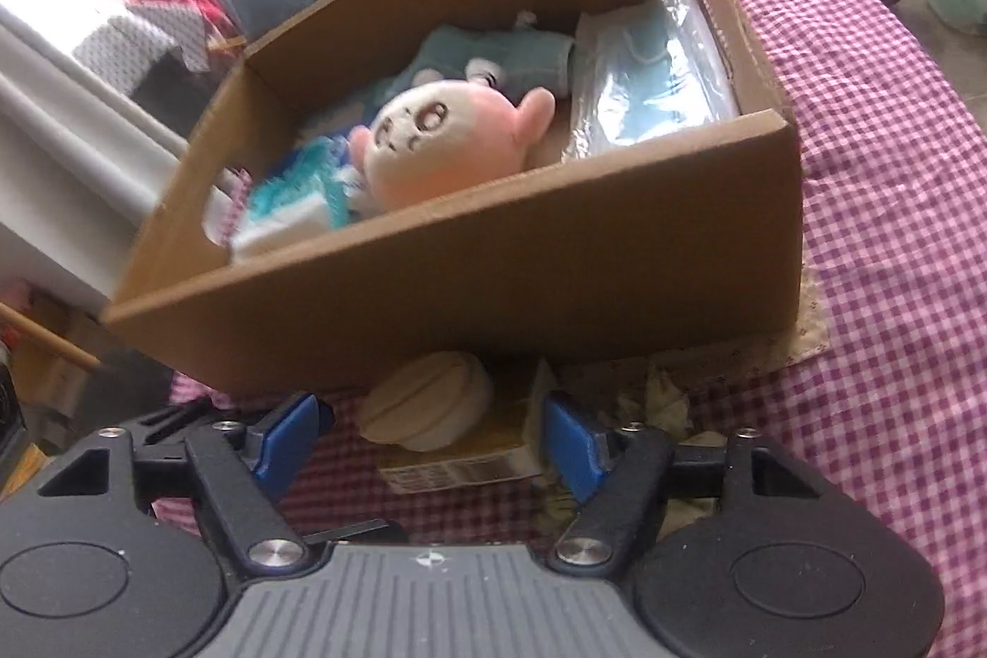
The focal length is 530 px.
Q: Suppose the photo is turned upside down. Does the cream round puff end up nearer the bottom than the pink plush doll?
A: no
Q: In a horizontally flipped copy of this photo, is the teal soft toy to the left or right of the tissue pack?
A: left
Q: If the arm slides the teal soft toy to the right in the image, does that move it toward or away from the tissue pack?
A: away from
